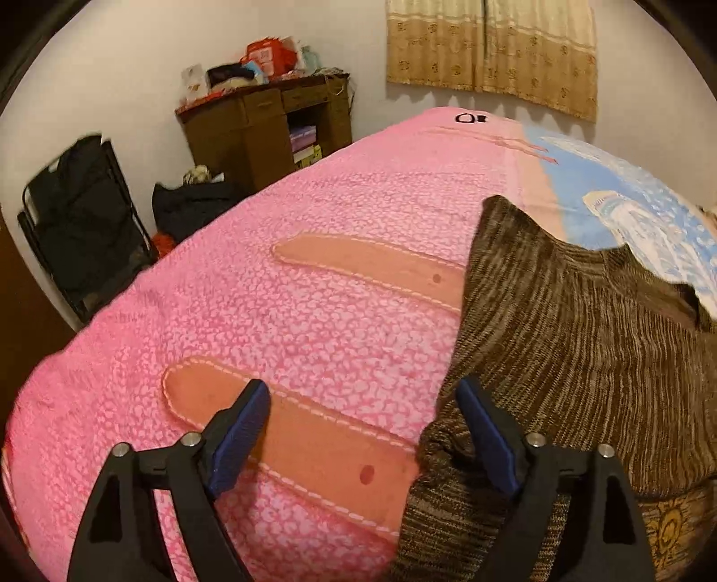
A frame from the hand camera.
Give the pixel coordinates of the bed. Format: JSON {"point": [313, 313]}
Of point 452,99 and point 313,447, which one is farther from the camera? Format: JSON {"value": "point 452,99"}
